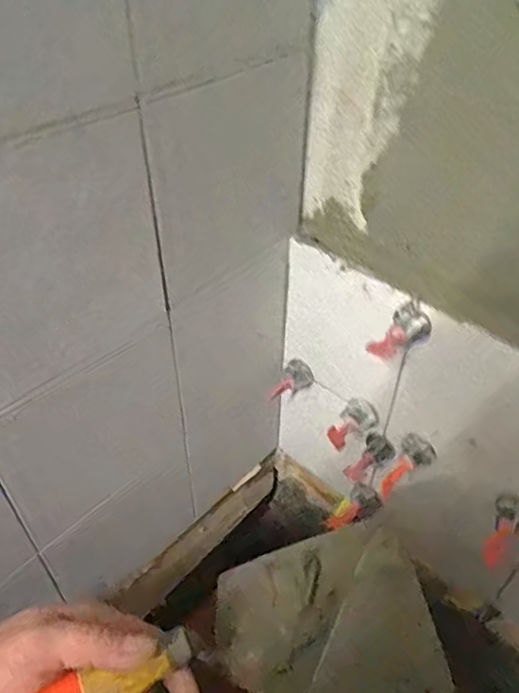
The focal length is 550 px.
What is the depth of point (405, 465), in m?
0.483
